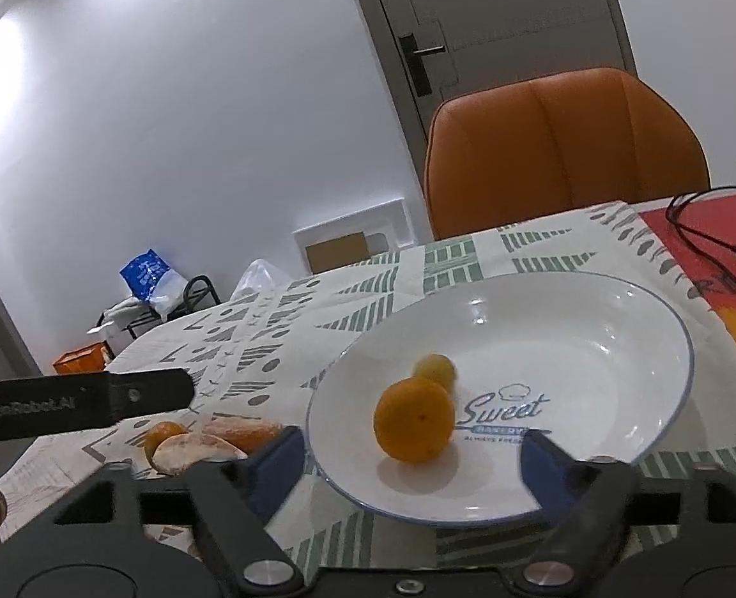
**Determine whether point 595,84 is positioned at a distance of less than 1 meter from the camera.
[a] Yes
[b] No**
[a]

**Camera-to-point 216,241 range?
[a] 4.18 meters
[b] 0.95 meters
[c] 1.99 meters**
[c]

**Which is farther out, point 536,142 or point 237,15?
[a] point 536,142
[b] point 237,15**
[b]

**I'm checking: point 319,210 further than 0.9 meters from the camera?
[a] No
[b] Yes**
[b]

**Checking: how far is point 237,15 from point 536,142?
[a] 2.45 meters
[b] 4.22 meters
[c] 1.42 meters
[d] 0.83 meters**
[c]

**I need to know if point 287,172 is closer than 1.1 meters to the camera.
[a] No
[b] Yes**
[a]

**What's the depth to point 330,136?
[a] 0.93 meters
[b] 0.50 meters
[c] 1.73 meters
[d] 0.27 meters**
[c]

